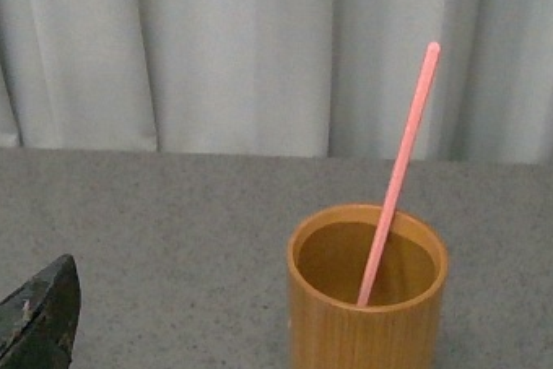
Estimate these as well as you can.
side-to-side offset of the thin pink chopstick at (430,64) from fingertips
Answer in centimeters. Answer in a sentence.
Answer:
The left-right offset of the thin pink chopstick at (430,64) with respect to the end effector is 7.1 centimeters right.
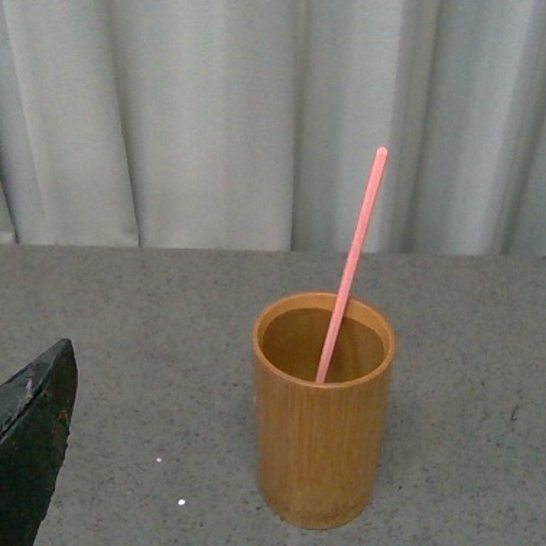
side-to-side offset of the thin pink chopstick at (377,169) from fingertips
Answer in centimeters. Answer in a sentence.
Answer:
The left-right offset of the thin pink chopstick at (377,169) with respect to the end effector is 6.4 centimeters right.
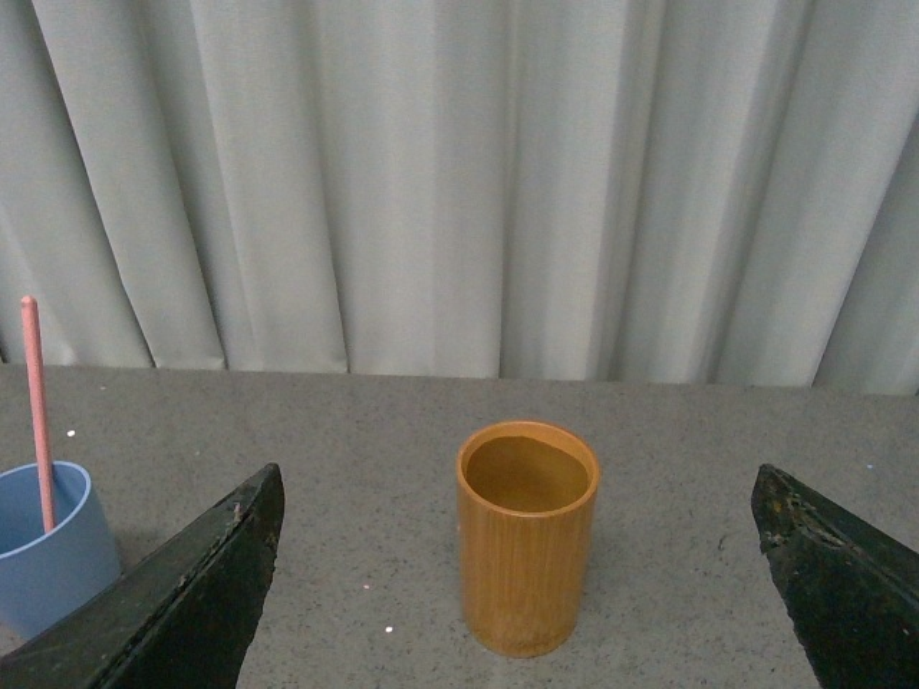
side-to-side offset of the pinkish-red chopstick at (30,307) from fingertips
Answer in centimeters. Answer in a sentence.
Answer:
The left-right offset of the pinkish-red chopstick at (30,307) with respect to the end effector is 28.3 centimeters left.
